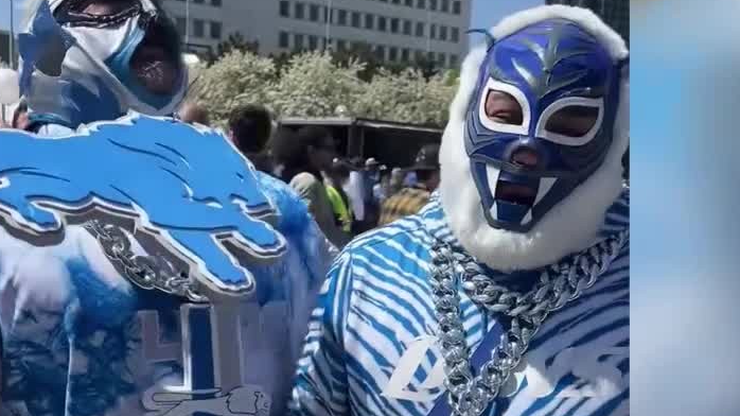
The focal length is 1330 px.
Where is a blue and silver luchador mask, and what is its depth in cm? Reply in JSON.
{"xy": [540, 118], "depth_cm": 136.3}
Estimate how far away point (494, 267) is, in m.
1.429
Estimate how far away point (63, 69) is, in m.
1.661
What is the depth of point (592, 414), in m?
1.376
